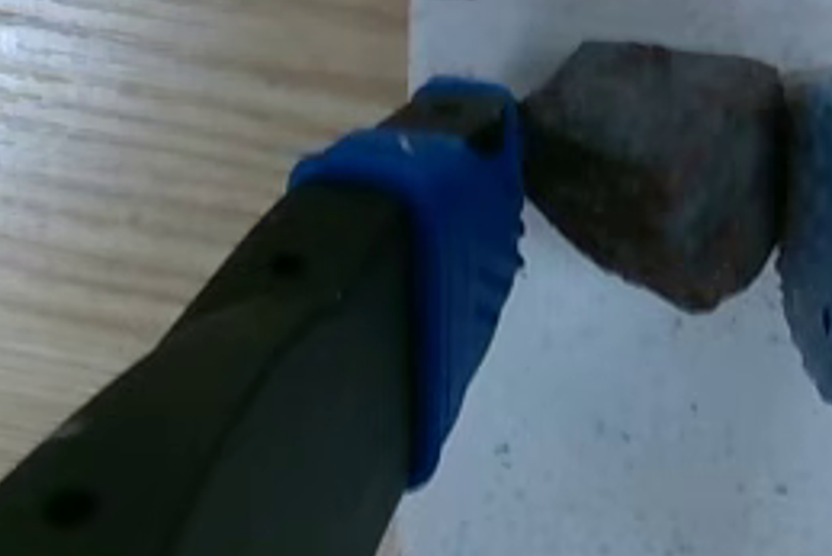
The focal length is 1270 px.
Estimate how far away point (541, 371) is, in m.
0.14
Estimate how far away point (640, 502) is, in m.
0.14
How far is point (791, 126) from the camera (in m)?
0.13
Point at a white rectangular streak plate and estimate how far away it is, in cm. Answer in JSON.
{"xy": [631, 509], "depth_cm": 14.2}
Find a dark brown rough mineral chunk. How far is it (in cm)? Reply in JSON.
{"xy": [666, 165], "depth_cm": 12.9}
